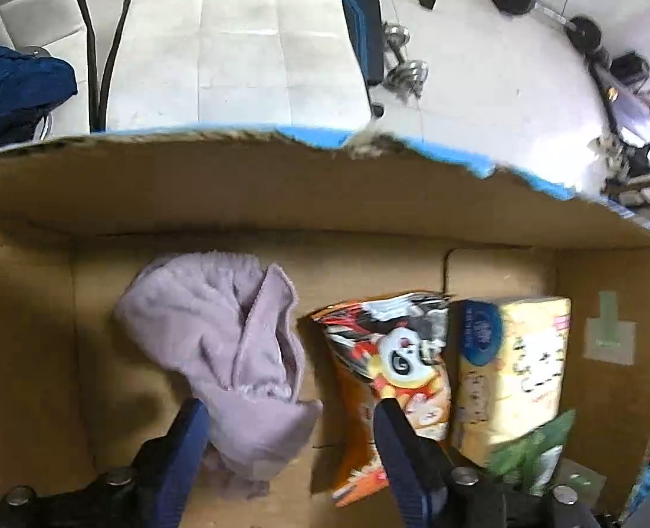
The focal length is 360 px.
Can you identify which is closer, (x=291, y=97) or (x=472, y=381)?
(x=472, y=381)

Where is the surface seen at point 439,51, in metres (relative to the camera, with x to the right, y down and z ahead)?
(0.441, -0.805, 1.145)

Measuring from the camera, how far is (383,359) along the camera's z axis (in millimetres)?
173

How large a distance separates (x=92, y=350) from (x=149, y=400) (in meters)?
0.04

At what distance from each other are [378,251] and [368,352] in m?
0.06

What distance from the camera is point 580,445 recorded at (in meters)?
0.19

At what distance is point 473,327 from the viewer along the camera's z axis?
19.2cm

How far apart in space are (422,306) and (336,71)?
521 mm

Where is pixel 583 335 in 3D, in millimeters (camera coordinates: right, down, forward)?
(185, 44, 205)

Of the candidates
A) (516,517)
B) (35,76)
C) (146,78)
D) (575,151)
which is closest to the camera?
(516,517)

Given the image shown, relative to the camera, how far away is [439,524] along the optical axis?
6.0 centimetres

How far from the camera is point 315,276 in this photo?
187 mm

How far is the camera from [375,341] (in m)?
0.17

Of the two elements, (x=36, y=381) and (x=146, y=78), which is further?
(x=146, y=78)

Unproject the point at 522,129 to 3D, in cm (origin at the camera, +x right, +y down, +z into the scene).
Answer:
(81.0, -56.5, 124.9)

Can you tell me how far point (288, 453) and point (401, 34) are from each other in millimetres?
1220

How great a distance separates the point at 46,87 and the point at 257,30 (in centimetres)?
35.9

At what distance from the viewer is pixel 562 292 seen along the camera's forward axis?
230 millimetres

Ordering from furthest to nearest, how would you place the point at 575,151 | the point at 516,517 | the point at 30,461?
the point at 575,151 > the point at 30,461 > the point at 516,517

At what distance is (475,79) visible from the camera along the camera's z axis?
3.897ft

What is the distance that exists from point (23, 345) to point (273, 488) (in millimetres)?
154

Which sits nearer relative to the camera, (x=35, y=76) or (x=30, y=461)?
(x=30, y=461)

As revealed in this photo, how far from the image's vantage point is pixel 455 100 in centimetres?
112.8
